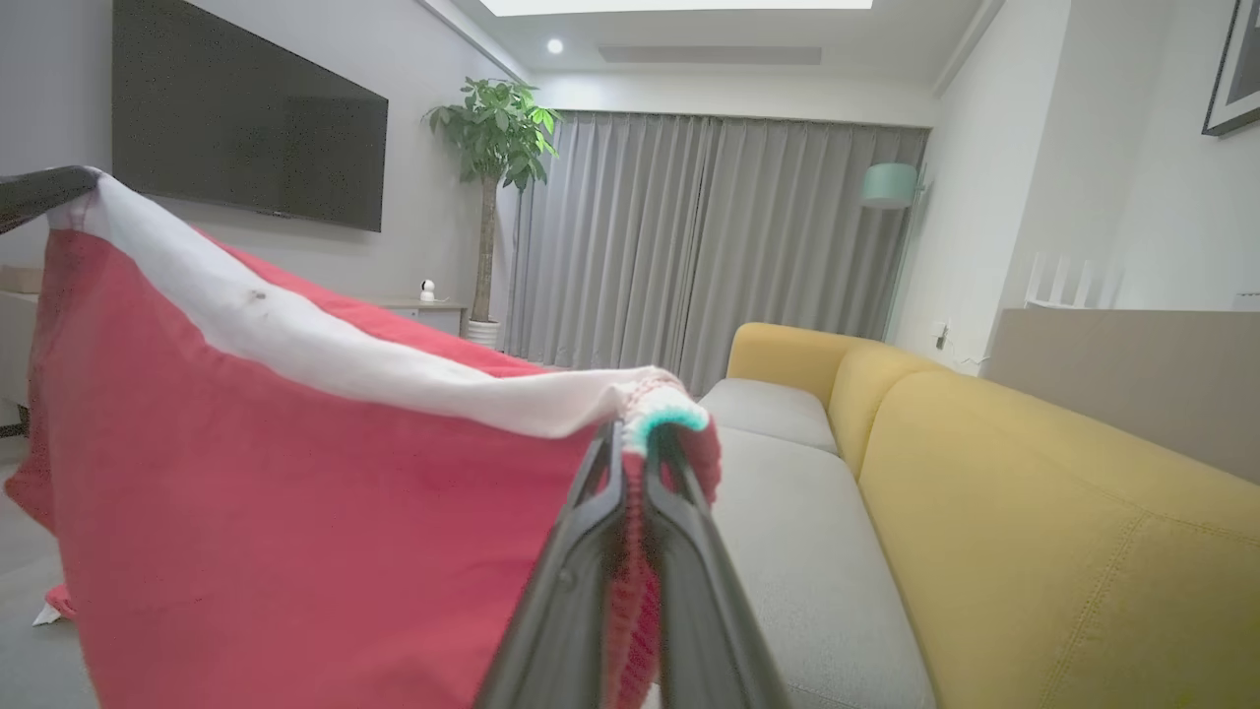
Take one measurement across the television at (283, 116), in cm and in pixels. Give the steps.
Physical size ≈ 117.6 cm
Endpoints: (112, 88), (385, 134)
Size in the image = sqrt((385 - 112)^2 + (134 - 88)^2) = 277 px
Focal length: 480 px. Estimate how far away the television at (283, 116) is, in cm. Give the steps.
Depth = focal length * physical size / size in the image = 480 * 117.6 / 277 = 203.8 cm
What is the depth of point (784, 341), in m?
2.778
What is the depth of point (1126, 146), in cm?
137.4
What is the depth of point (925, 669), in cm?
71.2
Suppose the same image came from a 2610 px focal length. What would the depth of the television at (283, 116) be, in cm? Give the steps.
Depth = focal length * physical size / size in the image = 2610 * 117.6 / 277 = 1108.1 cm
